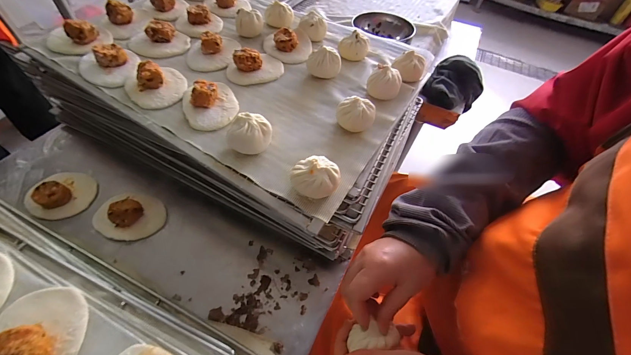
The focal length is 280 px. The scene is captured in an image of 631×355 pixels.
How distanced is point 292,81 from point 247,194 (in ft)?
0.777

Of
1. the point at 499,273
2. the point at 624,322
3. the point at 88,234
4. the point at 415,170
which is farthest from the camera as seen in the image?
the point at 415,170

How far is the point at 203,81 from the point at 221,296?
30.5cm

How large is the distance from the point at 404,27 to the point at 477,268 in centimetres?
57.5

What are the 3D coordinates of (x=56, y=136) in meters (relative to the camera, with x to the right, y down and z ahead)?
(-0.481, -0.076, 0.524)

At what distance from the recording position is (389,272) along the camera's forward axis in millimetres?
292

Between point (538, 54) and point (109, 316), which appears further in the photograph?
point (538, 54)

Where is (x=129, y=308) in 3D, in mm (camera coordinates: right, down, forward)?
(-197, 138, 299)

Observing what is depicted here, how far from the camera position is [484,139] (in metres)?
0.358

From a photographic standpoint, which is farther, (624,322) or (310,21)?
(310,21)

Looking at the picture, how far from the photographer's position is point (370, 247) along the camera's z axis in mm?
316

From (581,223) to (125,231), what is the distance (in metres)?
0.528

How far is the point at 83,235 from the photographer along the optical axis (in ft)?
1.396

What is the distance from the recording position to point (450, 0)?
2.982ft

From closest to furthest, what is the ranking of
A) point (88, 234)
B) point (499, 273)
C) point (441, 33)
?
point (499, 273)
point (88, 234)
point (441, 33)

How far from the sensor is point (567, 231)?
0.647 feet

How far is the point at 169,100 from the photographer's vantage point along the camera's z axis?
422 millimetres

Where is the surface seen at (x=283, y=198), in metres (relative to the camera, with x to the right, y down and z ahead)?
(-0.038, 0.026, 0.336)

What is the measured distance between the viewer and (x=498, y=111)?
2050 millimetres

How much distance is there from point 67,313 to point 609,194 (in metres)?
0.457

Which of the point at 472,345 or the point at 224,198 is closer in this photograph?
the point at 472,345

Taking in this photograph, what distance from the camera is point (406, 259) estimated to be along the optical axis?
0.294 metres

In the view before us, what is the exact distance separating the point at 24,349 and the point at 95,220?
0.785ft
